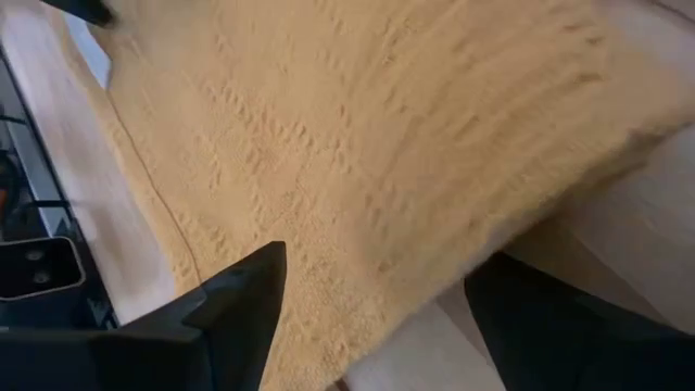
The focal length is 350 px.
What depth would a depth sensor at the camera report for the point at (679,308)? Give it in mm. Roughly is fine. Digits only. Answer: 84
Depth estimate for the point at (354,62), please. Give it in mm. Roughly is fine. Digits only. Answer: 127
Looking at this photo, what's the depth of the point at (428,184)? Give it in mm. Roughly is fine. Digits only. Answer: 113
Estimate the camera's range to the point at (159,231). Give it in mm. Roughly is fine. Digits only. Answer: 198
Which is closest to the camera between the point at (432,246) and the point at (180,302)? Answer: point at (180,302)
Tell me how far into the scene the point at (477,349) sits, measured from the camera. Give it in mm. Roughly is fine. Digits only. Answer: 108
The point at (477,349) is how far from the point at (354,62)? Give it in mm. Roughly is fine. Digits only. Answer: 104
